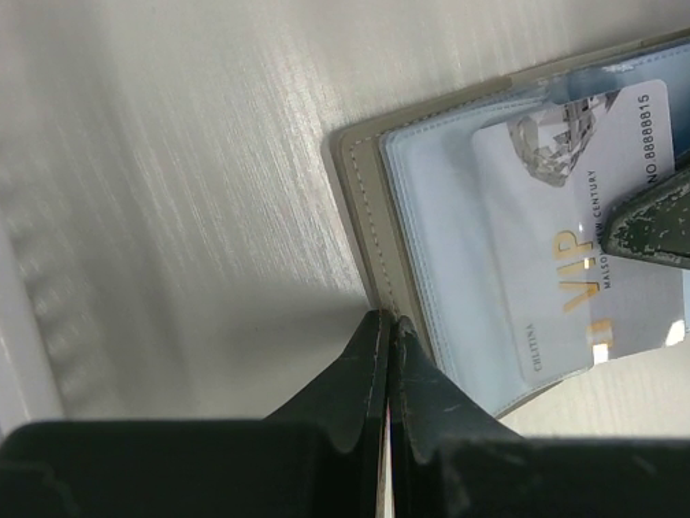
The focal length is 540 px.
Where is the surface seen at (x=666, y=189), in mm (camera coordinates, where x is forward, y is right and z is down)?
(144, 90, -20)

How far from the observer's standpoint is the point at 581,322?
16.3 cm

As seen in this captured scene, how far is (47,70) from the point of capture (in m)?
0.111

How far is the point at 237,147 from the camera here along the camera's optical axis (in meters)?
0.128

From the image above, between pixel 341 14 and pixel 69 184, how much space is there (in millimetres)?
74

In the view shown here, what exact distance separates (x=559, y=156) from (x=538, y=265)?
32 mm

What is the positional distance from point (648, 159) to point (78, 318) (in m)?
0.155

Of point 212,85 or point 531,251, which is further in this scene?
point 531,251

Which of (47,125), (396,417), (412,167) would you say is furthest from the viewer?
(412,167)

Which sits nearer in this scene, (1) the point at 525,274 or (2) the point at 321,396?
(2) the point at 321,396

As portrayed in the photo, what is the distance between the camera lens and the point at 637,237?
15.1 cm

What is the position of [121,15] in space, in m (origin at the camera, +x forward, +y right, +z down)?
(0.114, -0.046, -0.051)

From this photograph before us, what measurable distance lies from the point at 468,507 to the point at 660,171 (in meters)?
0.152

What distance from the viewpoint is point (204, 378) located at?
0.136 metres

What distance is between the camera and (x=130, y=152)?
12.0 centimetres

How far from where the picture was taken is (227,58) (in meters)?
0.124

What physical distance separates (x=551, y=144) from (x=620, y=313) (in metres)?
0.061

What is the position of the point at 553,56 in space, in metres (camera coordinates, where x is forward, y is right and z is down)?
(0.158, 0.063, -0.061)

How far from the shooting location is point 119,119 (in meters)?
0.118

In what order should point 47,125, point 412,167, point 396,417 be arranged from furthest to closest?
point 412,167 > point 47,125 > point 396,417

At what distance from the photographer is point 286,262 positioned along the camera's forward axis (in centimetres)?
13.8

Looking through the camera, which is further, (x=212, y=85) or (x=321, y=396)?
(x=212, y=85)

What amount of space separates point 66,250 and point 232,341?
4.3 cm
